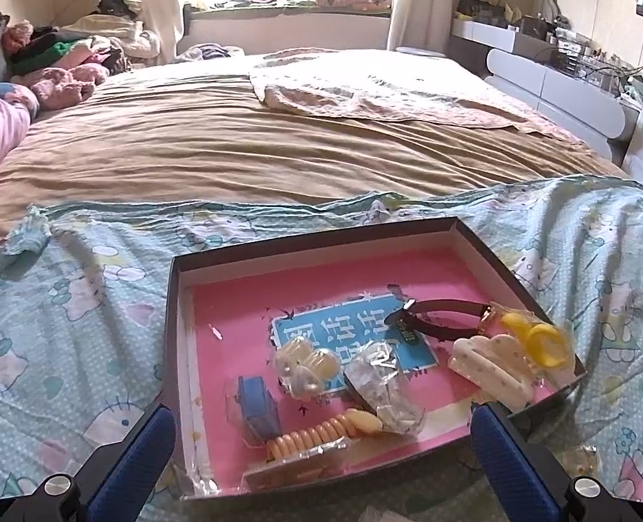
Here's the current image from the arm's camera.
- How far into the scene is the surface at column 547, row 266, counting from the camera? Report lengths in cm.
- Close to 38.5 centimetres.
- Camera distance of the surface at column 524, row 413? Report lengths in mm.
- It's roughly 218 millimetres from the lens.
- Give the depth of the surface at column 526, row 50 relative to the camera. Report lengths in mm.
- It's roughly 1726 millimetres from the lens.
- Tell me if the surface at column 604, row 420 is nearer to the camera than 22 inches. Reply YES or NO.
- YES
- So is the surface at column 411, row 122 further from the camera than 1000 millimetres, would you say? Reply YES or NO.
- NO
